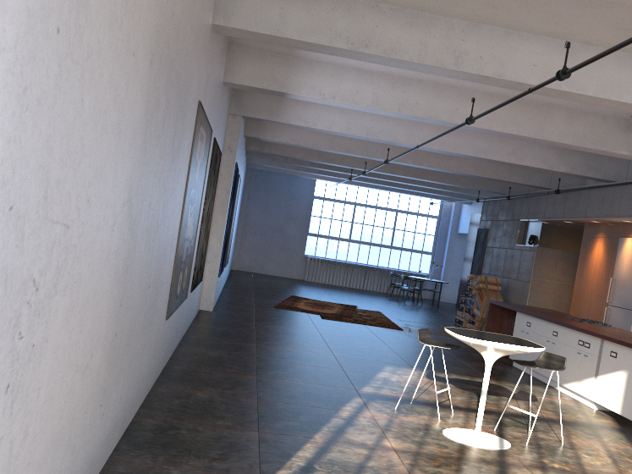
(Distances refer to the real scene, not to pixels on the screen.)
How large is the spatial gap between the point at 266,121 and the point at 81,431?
10.2 metres

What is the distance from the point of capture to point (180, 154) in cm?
630

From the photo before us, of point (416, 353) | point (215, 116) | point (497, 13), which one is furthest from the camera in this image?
point (416, 353)

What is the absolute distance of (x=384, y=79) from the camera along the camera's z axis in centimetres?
1044

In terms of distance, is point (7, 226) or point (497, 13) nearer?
point (7, 226)

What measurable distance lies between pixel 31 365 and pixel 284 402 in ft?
15.3

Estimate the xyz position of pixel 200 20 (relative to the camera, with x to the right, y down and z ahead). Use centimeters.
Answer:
(-95, -177, 624)

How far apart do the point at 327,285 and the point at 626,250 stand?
13424 millimetres

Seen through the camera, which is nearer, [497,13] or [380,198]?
[497,13]

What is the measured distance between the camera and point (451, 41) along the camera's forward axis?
7.56 metres

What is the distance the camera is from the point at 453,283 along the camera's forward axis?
86.9 ft

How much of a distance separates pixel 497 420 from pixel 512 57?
374 centimetres

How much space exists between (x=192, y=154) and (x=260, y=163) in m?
15.6

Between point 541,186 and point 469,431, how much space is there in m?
10.7

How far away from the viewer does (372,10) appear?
24.5 feet

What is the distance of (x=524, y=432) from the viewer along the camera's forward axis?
730 centimetres

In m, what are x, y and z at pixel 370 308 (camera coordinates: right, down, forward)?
(1.40, 1.82, 19.00)

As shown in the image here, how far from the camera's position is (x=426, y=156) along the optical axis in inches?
644

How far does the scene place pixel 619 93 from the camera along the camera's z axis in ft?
25.3

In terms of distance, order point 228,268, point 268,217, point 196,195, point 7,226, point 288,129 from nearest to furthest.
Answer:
point 7,226, point 196,195, point 288,129, point 228,268, point 268,217

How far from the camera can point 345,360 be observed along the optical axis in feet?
33.2

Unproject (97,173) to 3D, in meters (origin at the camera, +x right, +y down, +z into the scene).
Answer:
(-0.92, -0.26, 3.19)

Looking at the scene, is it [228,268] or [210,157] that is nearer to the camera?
[210,157]
